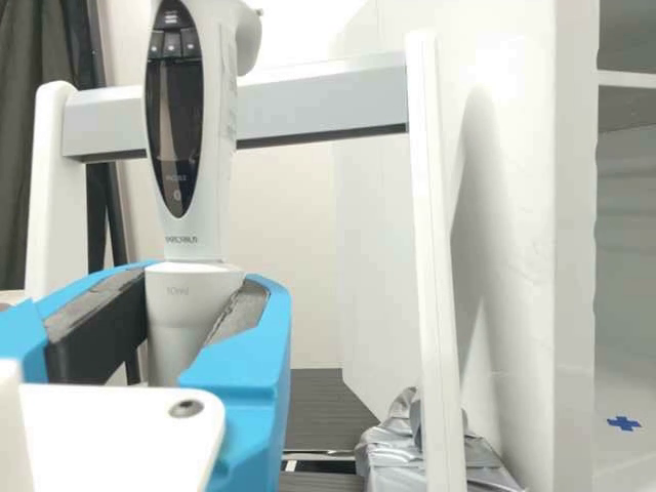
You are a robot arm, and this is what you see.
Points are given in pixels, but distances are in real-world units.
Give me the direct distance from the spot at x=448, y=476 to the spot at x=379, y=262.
24.2 centimetres
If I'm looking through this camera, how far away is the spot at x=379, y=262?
46.1 centimetres
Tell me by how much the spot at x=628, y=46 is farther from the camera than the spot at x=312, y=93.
19.7 centimetres
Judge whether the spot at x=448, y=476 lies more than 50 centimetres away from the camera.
No
